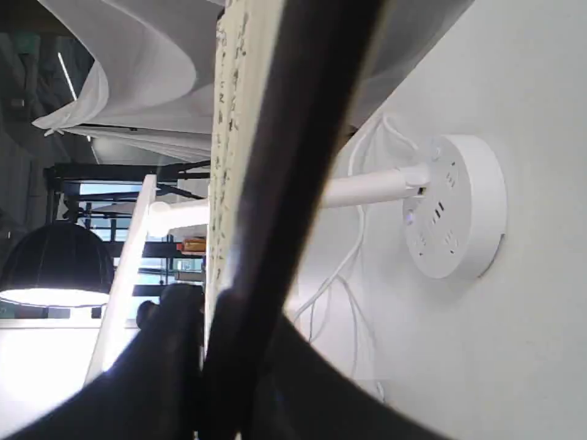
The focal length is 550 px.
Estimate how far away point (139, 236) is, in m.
0.48
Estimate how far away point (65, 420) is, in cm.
6.4
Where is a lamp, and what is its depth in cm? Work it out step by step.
Pixel: (57, 272)
Opposite edges: (52, 307), (62, 221)
Size in the image = √((62 - 52)² + (307 - 221)²) = 87 px
Physical size ≈ 58.9 cm
Depth = focal length · physical size / size in the image = 550 · 58.9 / 87 = 372.4 cm
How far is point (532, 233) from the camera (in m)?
0.46
